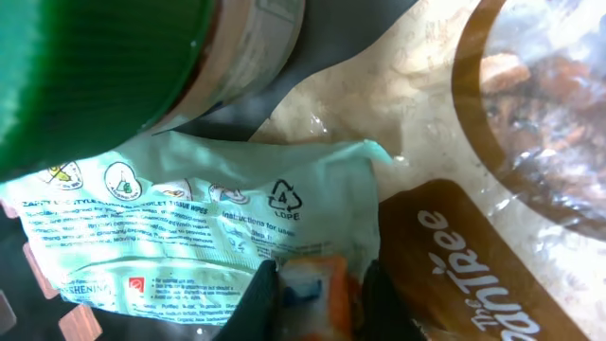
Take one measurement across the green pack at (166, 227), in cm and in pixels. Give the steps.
True size ≈ 11.1 cm
Edge pixels: (21, 221), (378, 236)
Apparent size = sqrt((378 - 21)^2 + (236 - 221)^2) = 357 px
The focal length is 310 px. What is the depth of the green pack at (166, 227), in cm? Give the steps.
Depth = focal length * true size / apparent size = 310 * 11.1 / 357 = 9.6 cm
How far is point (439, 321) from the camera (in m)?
0.090
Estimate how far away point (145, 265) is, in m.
0.101
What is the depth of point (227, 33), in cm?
5.2
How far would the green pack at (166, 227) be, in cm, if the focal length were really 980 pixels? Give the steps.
Depth = focal length * true size / apparent size = 980 * 11.1 / 357 = 30.5 cm
